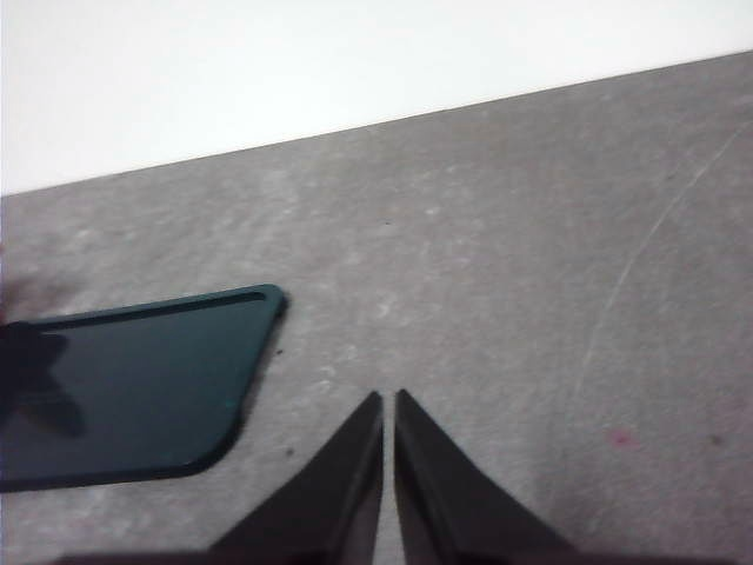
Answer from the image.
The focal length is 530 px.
Q: What is the depth value of the tray at pixel (x=131, y=381)? No need to be exact.
A: Approximately 35 cm.
Q: Identify whether the tray at pixel (x=131, y=381) is left or right of the gripper in the image.
A: Left.
